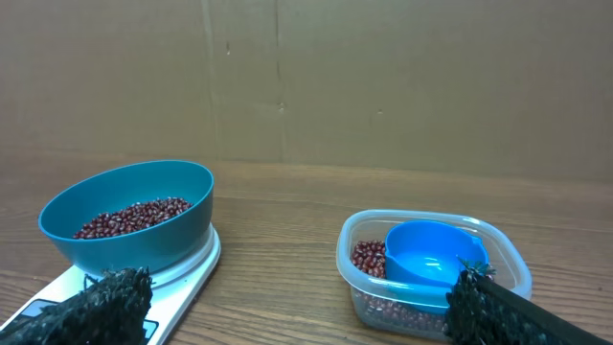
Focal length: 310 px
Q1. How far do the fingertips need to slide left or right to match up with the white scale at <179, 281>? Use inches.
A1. left 5.1 inches

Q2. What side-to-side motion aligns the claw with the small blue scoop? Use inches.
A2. right 4.8 inches

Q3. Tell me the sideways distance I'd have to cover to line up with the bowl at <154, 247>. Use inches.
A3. left 5.4 inches

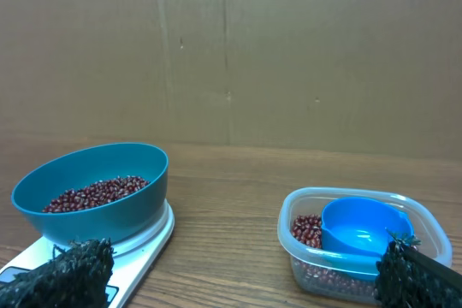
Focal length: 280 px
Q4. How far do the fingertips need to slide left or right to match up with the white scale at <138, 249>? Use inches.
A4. left 5.1 inches

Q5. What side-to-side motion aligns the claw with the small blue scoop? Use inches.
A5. right 4.8 inches

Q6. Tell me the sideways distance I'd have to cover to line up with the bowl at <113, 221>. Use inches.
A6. left 5.5 inches

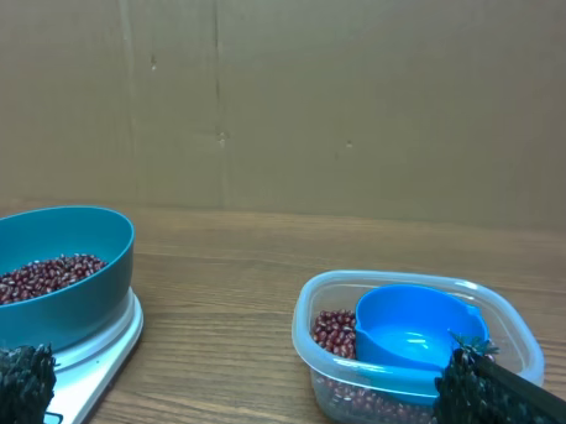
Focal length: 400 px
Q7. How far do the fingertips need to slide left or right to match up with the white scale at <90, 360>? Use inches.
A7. left 5.1 inches

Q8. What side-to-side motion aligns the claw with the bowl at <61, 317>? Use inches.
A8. left 5.4 inches

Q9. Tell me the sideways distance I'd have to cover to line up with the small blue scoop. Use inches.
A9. right 4.8 inches

